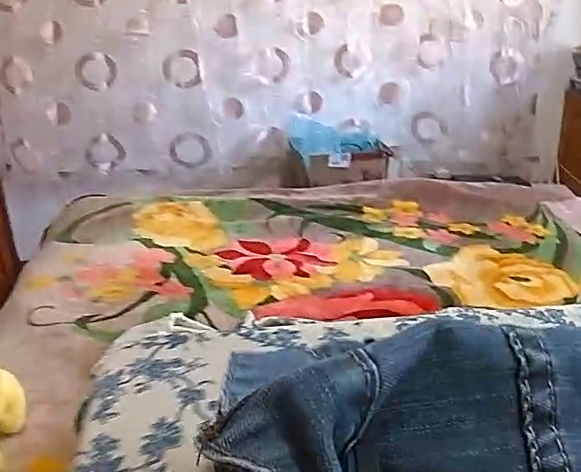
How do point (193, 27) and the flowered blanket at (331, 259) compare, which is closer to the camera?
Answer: the flowered blanket at (331, 259)
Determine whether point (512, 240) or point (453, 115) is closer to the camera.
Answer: point (512, 240)
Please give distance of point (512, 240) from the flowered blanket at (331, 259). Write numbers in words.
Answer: forty-eight centimetres
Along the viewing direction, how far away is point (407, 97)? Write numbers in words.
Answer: two hundred thirteen centimetres
